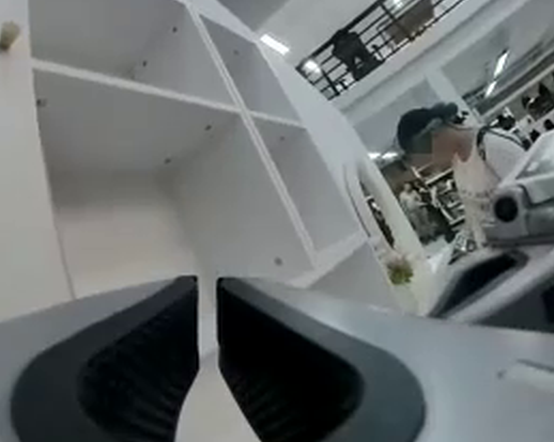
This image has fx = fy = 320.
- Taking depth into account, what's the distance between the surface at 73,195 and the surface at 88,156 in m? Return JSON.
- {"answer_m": 0.07}
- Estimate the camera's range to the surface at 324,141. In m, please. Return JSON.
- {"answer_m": 1.83}
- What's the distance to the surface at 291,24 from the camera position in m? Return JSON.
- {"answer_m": 5.62}
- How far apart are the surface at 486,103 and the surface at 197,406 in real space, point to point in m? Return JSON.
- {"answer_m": 6.85}
